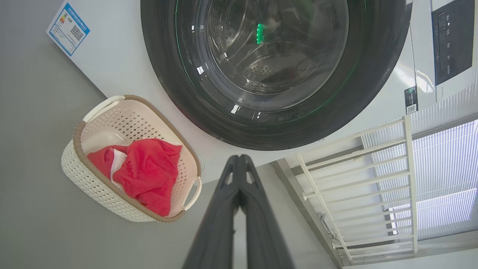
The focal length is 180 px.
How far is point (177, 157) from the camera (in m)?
0.536
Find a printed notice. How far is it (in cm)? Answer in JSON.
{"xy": [68, 31], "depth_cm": 40.3}
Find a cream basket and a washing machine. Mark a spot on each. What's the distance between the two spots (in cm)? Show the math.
Cream basket: at (125, 120), depth ≈ 47.6 cm
Washing machine: at (369, 49), depth ≈ 33.1 cm
Gap across the image ≈ 56.1 cm
Depth gap = 47.6 − 33.1 = 14.5 cm
Total distance = √(gap across the image² + depth gap²) = √(56.1² + 14.5²) = 57.9 cm
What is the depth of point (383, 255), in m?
2.113
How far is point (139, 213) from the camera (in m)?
0.406
